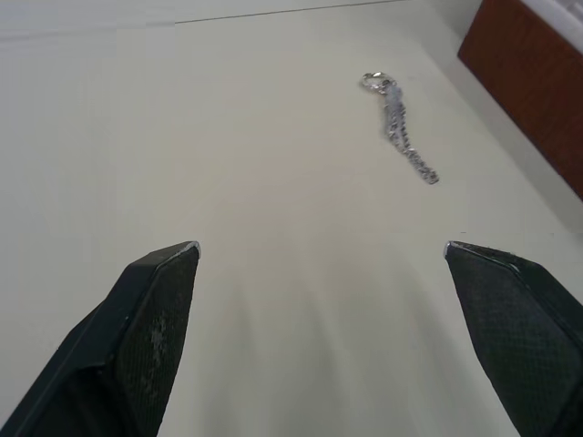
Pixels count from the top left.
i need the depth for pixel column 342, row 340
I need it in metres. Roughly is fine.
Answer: ~0.15 m
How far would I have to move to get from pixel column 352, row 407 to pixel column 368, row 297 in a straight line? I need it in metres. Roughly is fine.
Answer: ~0.04 m
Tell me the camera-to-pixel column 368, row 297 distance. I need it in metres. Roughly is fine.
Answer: ~0.16 m
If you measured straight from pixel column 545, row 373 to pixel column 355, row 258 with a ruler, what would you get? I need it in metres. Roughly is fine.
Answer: ~0.11 m
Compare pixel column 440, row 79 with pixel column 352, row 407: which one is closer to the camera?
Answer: Pixel column 352, row 407
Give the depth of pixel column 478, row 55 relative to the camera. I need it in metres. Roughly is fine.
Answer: ~0.24 m
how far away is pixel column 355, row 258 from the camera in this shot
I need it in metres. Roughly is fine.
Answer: ~0.17 m
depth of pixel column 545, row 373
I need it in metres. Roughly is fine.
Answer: ~0.06 m
